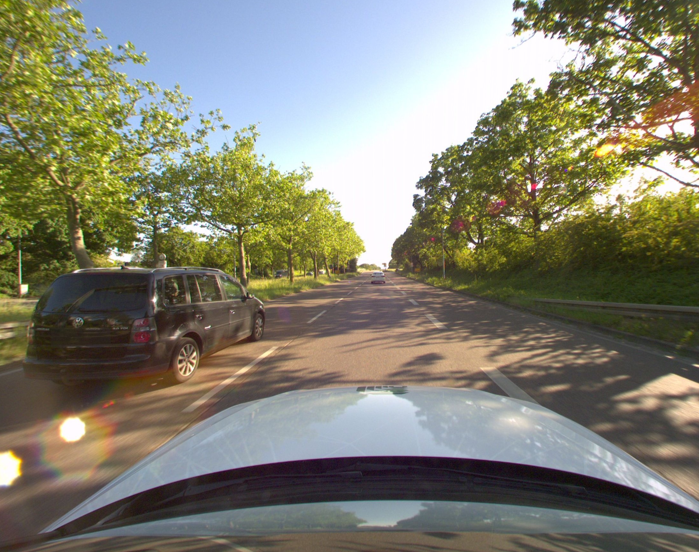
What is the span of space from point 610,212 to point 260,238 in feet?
77.8

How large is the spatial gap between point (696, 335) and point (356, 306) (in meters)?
11.0

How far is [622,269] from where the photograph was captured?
11141mm

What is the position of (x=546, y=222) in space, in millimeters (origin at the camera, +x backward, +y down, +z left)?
(-18345, -3291, -12428)

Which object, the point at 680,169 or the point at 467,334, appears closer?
the point at 467,334

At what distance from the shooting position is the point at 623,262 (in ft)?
37.9

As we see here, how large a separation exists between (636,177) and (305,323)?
1557 cm

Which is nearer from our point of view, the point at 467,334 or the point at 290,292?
the point at 467,334

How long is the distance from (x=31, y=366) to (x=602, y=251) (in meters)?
15.7

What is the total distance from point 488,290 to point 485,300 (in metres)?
2.10

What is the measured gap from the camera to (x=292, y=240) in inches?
1418

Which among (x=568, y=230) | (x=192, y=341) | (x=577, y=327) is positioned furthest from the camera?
(x=568, y=230)

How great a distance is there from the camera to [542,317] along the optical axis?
9642mm

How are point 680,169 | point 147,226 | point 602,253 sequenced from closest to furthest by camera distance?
point 680,169 < point 602,253 < point 147,226

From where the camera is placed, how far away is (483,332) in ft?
25.1

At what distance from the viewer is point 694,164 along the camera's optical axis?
754 cm

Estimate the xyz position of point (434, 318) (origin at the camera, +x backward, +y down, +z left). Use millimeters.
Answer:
(-10178, 1401, -2883)

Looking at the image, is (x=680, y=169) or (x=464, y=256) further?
(x=464, y=256)

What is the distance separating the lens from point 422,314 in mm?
11203

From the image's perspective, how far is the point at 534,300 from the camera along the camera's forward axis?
11.2 meters

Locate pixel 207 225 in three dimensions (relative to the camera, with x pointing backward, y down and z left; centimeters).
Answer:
(-2262, -346, 980)

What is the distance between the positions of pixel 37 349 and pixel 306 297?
17.3m

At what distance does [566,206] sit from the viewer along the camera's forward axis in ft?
54.4
